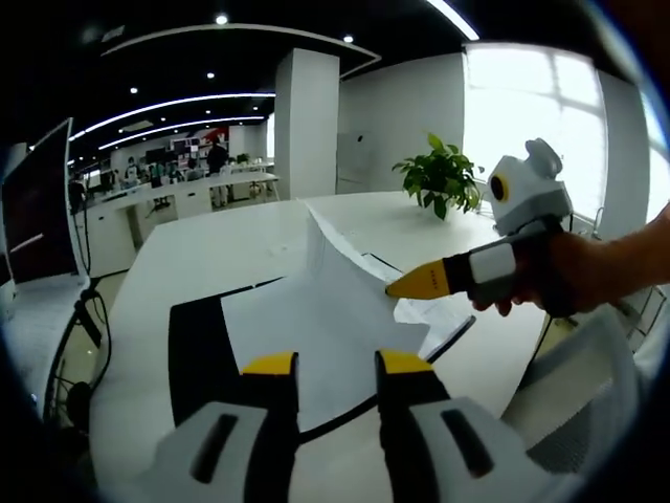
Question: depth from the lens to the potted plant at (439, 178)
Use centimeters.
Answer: 80.8

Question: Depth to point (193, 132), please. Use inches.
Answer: 195.0

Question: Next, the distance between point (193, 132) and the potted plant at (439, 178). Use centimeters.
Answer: 719.8

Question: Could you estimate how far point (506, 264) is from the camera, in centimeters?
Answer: 11.5

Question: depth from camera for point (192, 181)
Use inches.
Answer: 94.3

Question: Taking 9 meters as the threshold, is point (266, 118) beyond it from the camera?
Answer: No.

